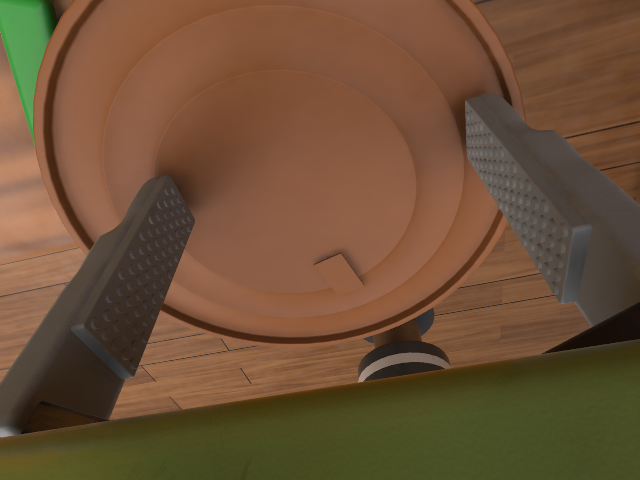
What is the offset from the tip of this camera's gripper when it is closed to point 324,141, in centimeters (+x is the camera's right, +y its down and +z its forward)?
(0.3, -0.9, 0.0)

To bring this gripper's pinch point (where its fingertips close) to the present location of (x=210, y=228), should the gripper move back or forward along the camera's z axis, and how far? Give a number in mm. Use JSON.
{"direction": "forward", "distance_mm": 24}

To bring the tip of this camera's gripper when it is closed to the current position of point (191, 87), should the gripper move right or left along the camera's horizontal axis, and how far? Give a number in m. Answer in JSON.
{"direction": "left", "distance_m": 0.041}

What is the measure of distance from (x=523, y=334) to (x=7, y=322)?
2.032 metres

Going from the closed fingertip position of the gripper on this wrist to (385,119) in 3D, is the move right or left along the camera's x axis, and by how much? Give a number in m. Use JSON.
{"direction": "right", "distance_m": 0.024}

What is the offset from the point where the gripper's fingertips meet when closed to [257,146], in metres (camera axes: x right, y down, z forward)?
(-0.021, -0.007, 0.001)

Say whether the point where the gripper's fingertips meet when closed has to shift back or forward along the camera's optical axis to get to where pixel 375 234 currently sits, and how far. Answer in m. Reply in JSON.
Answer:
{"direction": "forward", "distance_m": 0.028}

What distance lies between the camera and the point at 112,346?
9.9 centimetres

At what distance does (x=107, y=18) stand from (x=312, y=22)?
0.061m

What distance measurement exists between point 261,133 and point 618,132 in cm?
127.3

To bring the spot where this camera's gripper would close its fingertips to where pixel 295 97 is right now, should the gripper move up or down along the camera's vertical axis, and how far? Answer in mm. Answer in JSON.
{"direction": "up", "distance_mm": 21}

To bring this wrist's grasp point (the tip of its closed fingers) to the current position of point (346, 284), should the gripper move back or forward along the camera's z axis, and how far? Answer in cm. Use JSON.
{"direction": "forward", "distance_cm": 4.3}

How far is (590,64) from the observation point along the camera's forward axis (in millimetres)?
967

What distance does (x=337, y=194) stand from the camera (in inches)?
6.24

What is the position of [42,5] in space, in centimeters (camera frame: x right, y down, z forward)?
(-10.9, -9.2, 15.7)

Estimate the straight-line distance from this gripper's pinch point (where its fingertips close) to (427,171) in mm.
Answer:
43

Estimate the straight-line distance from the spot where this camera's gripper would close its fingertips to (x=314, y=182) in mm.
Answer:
12

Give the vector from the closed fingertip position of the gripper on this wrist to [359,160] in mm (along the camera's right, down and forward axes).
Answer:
(16, -3, 5)

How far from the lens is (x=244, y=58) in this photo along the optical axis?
126 mm

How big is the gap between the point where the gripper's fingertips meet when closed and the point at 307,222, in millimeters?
30
